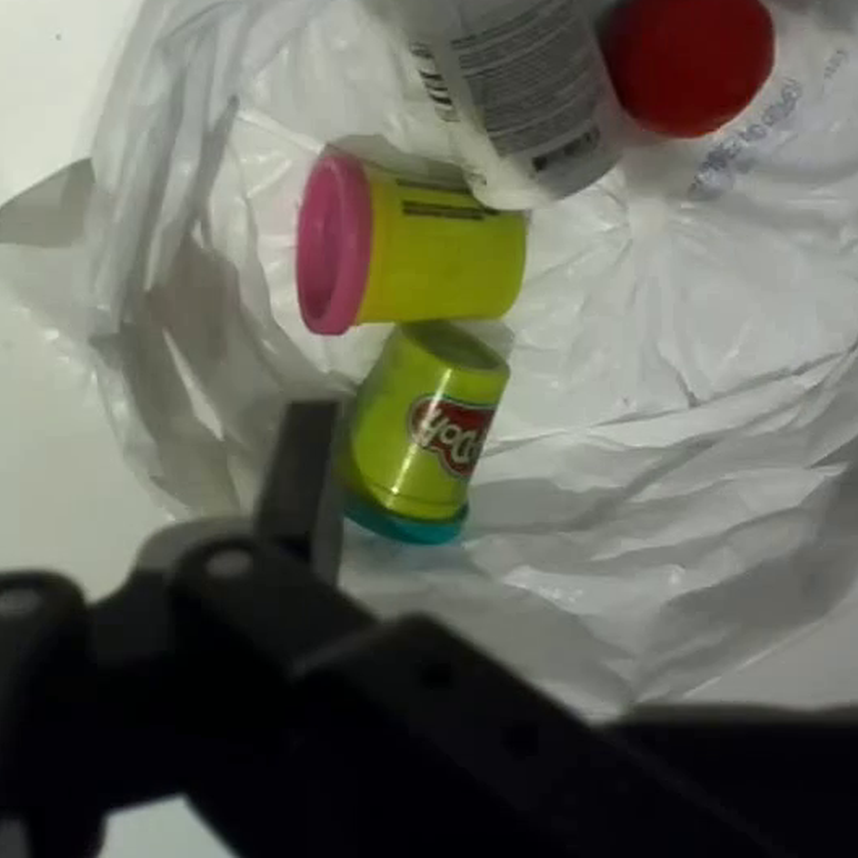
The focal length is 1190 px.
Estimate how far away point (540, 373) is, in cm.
37.8
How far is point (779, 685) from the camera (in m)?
0.510
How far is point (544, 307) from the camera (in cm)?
36.5
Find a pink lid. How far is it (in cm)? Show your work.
Position in the image: (338, 187)
Edge pixels: (330, 335), (338, 153)
Apparent span = sqrt((338 - 330)**2 + (335 - 153)**2) = 182 px
Real span ~ 4.8 cm
Distance from the camera = focal length * real span / apparent span = 1190 * 4.8 / 182 = 31.4 cm
